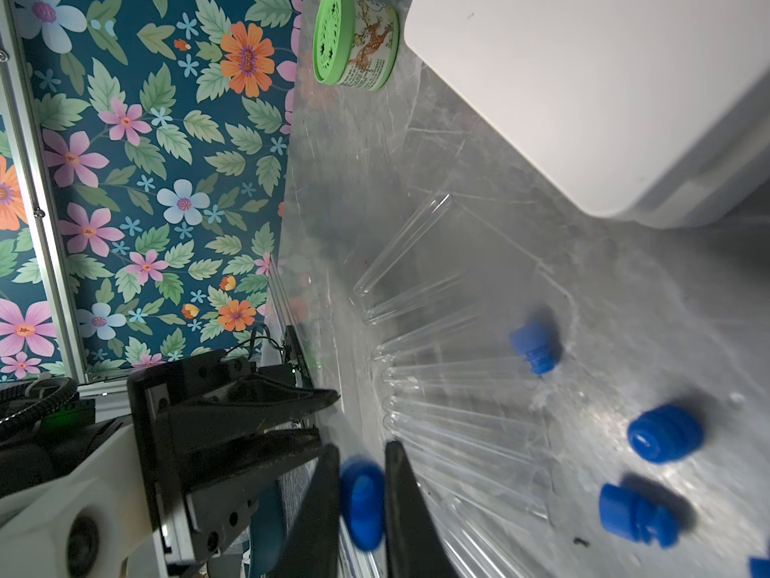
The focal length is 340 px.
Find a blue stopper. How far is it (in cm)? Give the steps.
Pixel: (633, 518)
Opposite edges: (630, 540), (645, 499)
Size in the image = √((645 − 630)² + (540 − 499)²) = 44 px
Physical size ≈ 1.5 cm
Depth = focal length × physical size / size in the image = 340 × 1.5 / 44 = 11.6 cm
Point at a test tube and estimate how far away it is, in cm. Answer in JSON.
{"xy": [436, 203], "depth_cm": 23.4}
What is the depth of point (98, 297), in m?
0.697
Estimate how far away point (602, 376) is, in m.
0.139
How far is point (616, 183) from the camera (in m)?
0.086
